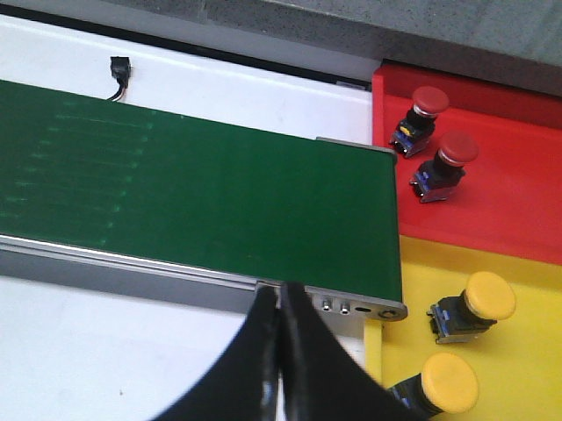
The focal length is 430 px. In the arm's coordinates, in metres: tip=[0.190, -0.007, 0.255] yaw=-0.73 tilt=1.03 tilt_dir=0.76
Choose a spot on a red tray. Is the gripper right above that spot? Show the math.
Red tray: at (509, 202)
Where the gripper would land: below the image
Offset right in the image ~ 0.279 m
Offset up in the image ~ 0.244 m
Image right, in the arm's axes = (cos(yaw), sin(yaw)) = (cos(-0.73), sin(-0.73)) = (0.745, -0.667)
Image up, in the arm's axes = (-sin(yaw), cos(yaw)) = (0.667, 0.745)
Move = offset right * image right + offset up * image up = 0.279 * (0.745, -0.667) + 0.244 * (0.667, 0.745) = (0.371, -0.004) m
Goal = tip + move = (0.190, -0.007) + (0.371, -0.004) = (0.561, -0.011) m
Distance to move = sqrt(0.371**2 + (-0.004)**2) = 0.371 m
Lined up (within 0.02 m)? 0.371 >= 0.02, so no
